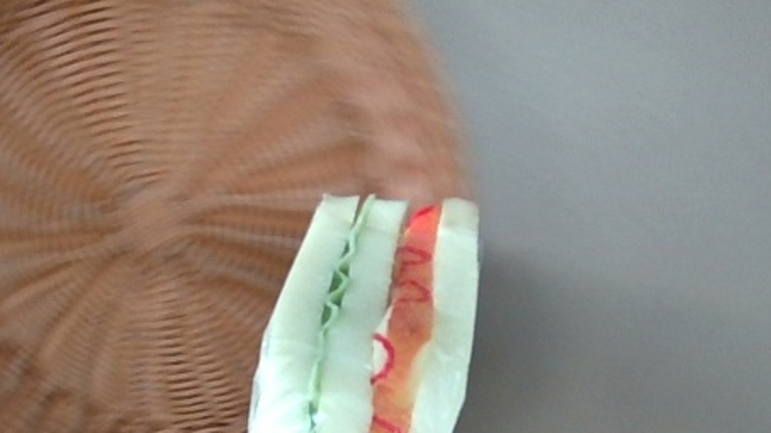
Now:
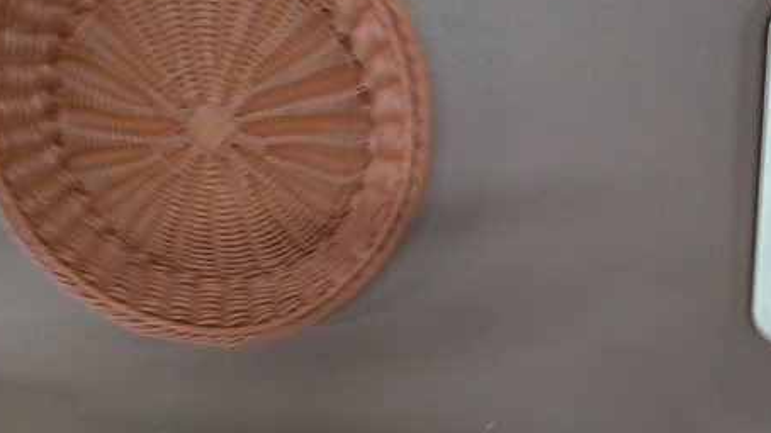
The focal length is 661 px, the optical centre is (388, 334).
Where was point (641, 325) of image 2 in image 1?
out of view
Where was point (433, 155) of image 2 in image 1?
hidden
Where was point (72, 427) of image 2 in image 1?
out of view
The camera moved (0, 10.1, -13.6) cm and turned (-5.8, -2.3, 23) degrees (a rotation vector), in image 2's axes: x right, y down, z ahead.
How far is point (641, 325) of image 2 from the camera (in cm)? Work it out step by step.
Same point in image 1: out of view, so can't triangulate
Estimated depth ≈ 52.5 cm
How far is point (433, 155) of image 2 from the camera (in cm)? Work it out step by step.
Same point in image 1: hidden, so can't triangulate
Estimated depth ≈ 47.4 cm
